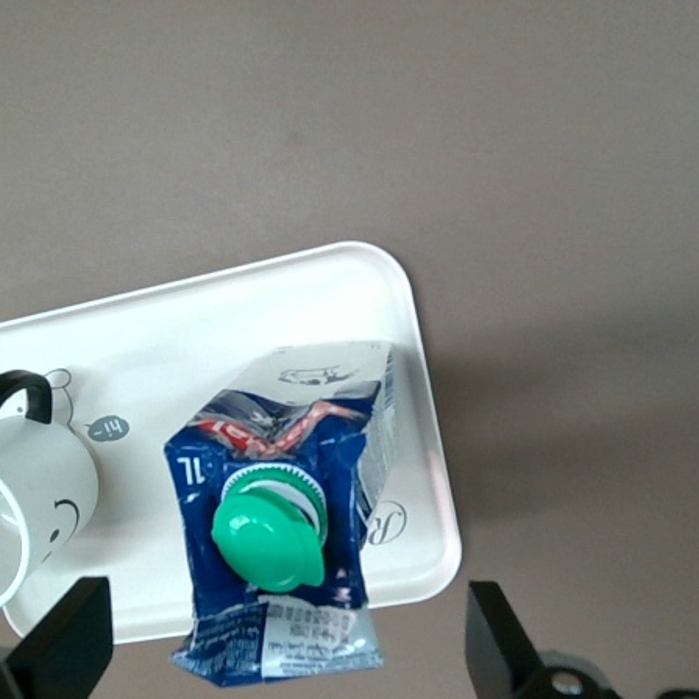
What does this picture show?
It shows a carton and a mug on a white tray, seen from above with black gripper fingers at the bottom.
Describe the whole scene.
A white tray with rounded corners rests on a plain grey-brown surface, holding a blue and white carton with a green cap and a white mug with a black handle. The mug has a simple face drawn on it and is cut off by the left edge of the photo. Two black gripper fingers reach in from the bottom of the view.
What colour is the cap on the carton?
Bright green.
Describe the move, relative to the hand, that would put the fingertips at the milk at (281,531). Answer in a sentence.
The hand-frame displacement from the fingertips to the milk at (281,531) is 0.1in left, 0.8in up and 0.1in back.
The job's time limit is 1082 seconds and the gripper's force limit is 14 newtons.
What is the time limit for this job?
The time limit is 1082 seconds.
